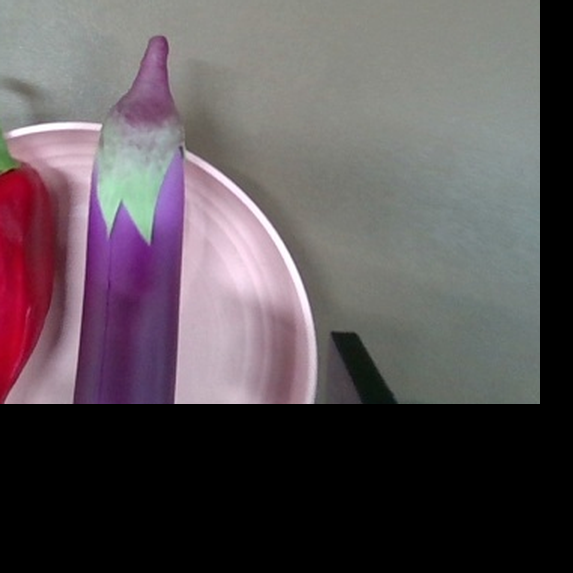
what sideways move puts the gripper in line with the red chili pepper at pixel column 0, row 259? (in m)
0.064 m to the left or so.
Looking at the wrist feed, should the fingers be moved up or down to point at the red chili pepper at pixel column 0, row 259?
Should be up.
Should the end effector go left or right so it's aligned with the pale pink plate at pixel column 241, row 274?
I'd say right.
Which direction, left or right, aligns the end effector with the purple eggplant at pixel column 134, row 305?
The answer is left.
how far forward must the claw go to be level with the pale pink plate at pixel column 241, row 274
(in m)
0.089 m from the fingertips.
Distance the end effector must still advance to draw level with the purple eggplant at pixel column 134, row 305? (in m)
Approx. 0.042 m.
